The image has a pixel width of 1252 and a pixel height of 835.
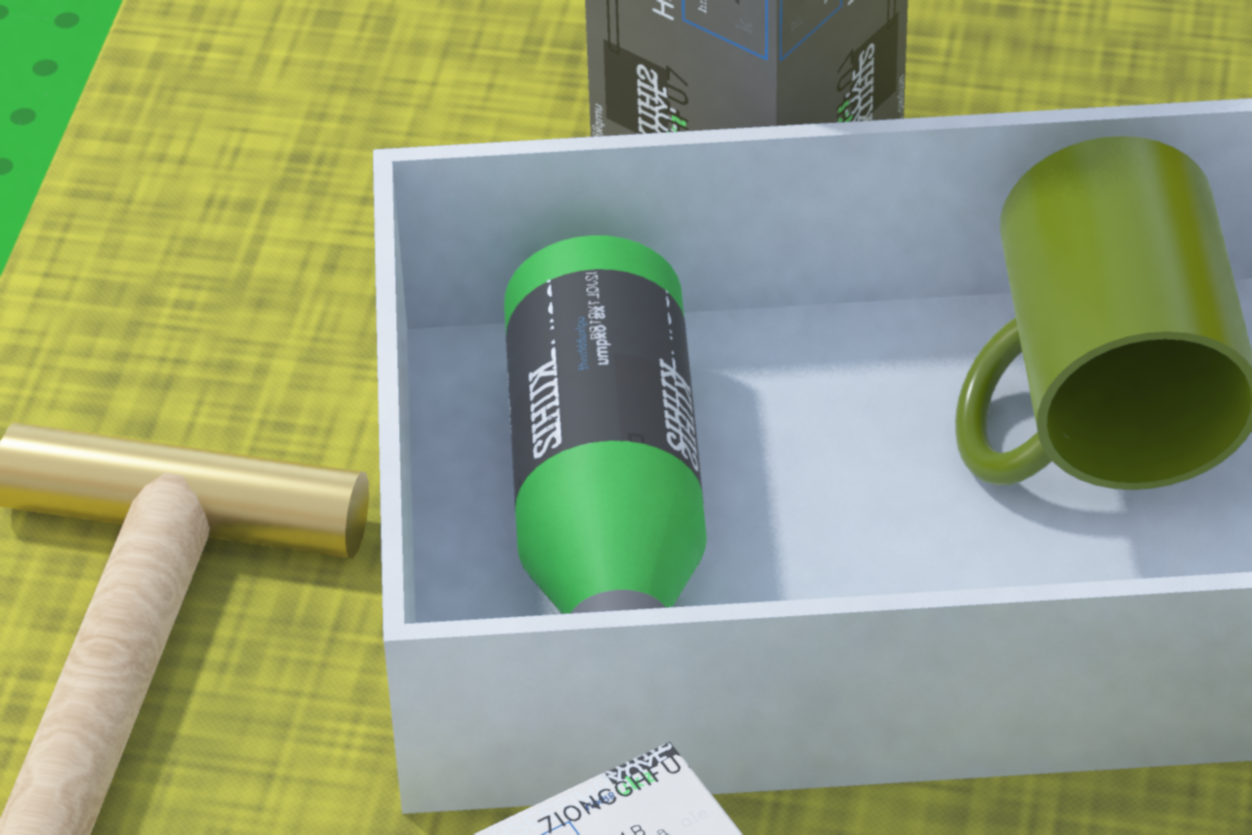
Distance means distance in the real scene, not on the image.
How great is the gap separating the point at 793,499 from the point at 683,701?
12.4 centimetres

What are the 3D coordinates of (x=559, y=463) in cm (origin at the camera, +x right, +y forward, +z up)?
(-1.9, 111.0, -1.3)

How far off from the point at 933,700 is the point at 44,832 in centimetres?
24.9

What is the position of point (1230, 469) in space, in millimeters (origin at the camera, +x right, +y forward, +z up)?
(185, 1172, -16)

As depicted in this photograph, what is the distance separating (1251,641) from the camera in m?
1.06

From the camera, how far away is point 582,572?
1094mm

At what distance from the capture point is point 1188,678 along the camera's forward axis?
3.506 feet

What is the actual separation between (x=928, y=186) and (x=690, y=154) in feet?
0.25

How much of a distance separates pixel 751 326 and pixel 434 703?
8.57 inches

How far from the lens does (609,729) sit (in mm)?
1070

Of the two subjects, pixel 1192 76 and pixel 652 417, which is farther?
pixel 1192 76

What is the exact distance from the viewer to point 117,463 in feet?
3.79

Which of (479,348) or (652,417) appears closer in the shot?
(652,417)

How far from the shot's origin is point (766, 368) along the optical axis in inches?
47.56

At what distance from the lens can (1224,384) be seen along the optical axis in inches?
45.08

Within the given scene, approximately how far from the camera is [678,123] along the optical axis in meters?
1.22

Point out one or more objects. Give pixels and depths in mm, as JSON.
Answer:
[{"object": "bottle", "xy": [603, 426], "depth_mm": 1114}]
